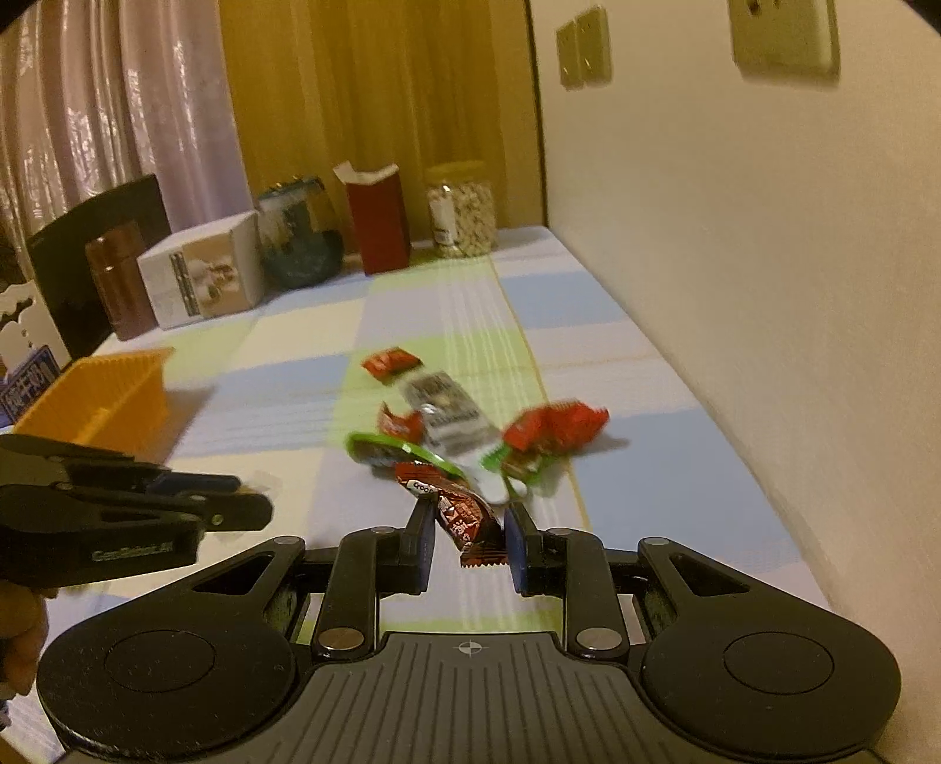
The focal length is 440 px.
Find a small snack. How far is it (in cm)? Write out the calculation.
Pixel: (383, 364)
Edges: (368, 372), (409, 353)
Span in the image = √((409 − 368)² + (372 − 353)²) = 45 px
Real span ≈ 4.1 cm
Depth = focal length × real span ÷ span in the image = 440 × 4.1 ÷ 45 = 40.1 cm
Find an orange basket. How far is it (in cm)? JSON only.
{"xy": [116, 412], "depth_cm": 30.7}
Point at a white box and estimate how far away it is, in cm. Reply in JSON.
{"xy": [204, 271], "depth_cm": 55.6}
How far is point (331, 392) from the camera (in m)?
0.39
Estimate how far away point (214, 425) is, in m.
0.37
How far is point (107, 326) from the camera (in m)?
0.81
